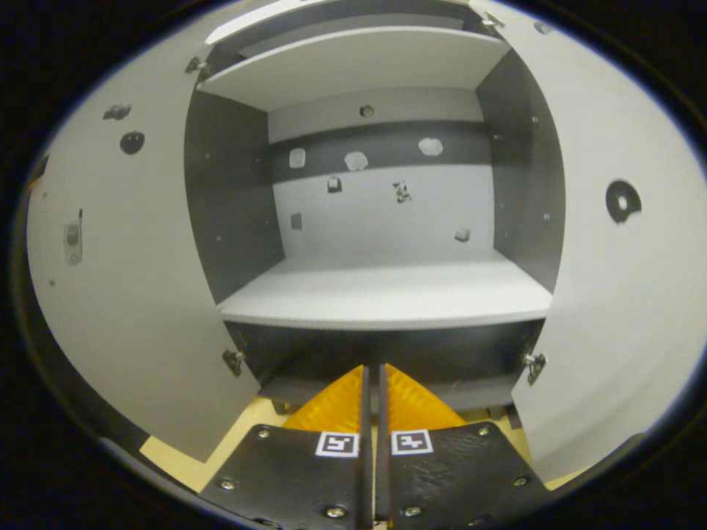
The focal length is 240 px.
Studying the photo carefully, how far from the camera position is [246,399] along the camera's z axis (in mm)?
323

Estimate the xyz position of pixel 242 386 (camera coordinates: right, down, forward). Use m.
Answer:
(-0.194, 0.231, 0.326)

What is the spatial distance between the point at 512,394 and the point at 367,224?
1.586 ft

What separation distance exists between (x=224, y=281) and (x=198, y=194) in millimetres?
171

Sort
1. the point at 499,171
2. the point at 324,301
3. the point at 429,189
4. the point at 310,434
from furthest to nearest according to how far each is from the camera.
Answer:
the point at 429,189
the point at 499,171
the point at 324,301
the point at 310,434

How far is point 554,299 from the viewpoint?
203mm

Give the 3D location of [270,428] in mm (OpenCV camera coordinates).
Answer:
(-33, 69, 66)

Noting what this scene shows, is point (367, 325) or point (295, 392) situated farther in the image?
point (295, 392)

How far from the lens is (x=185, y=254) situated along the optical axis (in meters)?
0.271

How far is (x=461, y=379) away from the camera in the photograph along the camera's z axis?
1.120 ft

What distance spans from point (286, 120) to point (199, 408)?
67.2 centimetres

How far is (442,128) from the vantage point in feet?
1.341

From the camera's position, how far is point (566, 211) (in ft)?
0.575

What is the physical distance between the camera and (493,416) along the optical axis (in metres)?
0.303

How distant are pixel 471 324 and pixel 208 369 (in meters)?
0.362

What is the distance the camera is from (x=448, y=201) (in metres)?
0.471

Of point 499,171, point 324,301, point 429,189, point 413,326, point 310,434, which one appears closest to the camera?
point 310,434

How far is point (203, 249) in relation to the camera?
1.052 feet

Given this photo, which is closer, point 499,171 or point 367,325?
point 367,325

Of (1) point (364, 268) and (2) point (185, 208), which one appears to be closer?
(2) point (185, 208)

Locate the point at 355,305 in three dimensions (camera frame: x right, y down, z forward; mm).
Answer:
(2, 60, 303)

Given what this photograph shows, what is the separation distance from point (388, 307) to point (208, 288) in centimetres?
26.2

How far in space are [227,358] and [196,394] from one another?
0.298 feet
